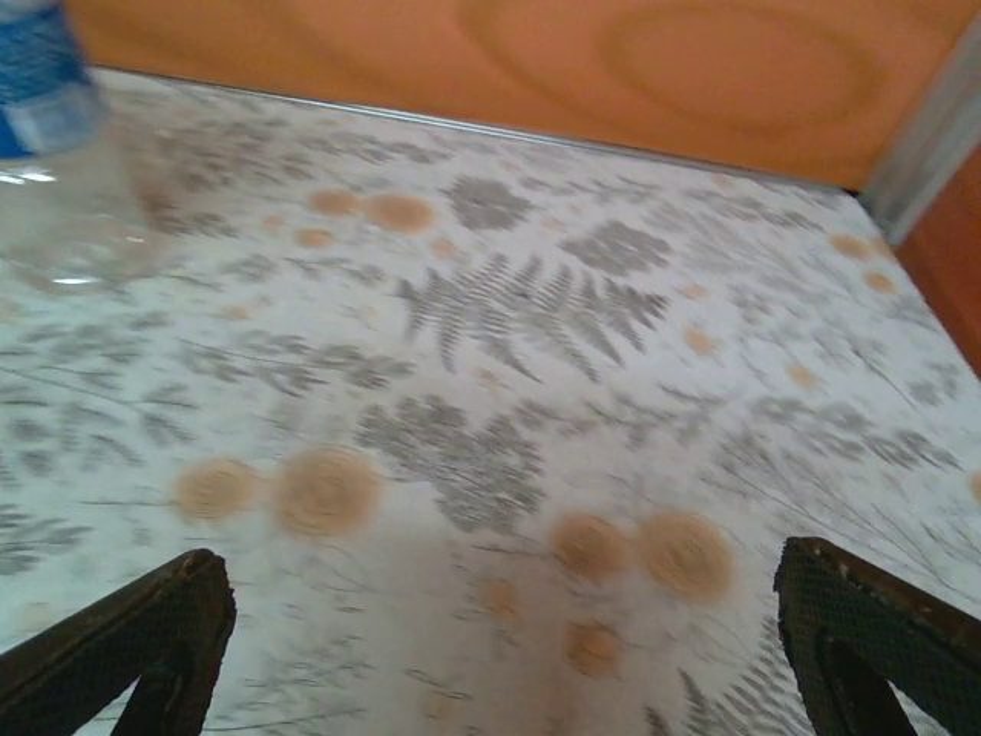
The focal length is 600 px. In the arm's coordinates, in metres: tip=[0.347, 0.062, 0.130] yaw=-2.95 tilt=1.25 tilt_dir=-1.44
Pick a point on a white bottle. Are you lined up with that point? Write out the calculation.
White bottle: pixel (72, 223)
Spot straight below the gripper: below the picture
Error right in the picture ≈ -0.192 m
Error up in the picture ≈ 0.206 m
Picture right, in the arm's axes = (cos(yaw), sin(yaw)) = (cos(-2.95), sin(-2.95)) = (-0.982, -0.190)
Picture up, in the arm's axes = (-sin(yaw), cos(yaw)) = (0.190, -0.982)
Move = error right · picture right + error up · picture up = -0.192 · (-0.982, -0.190) + 0.206 · (0.190, -0.982) = (0.228, -0.166) m
Target = tip + move = (0.347, 0.062) + (0.228, -0.166) = (0.575, -0.104) m
Length of the move = √(0.228² + (-0.166)²) = 0.282 m
Lined up (within 0.02 m)? 0.282 ≥ 0.02, so no
